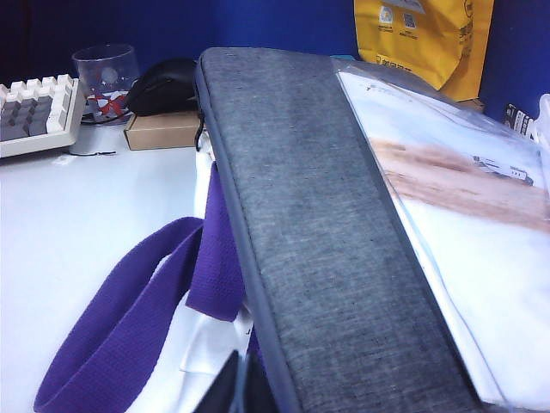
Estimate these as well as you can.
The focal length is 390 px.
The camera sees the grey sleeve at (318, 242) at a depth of 195 mm.
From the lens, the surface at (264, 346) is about 158 mm away.
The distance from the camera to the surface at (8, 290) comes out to 302 mm.
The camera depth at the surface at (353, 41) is 604 mm.
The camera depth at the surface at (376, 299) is 169 mm.
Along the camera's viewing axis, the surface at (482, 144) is 294 mm out.
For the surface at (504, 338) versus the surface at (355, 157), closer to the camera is the surface at (504, 338).
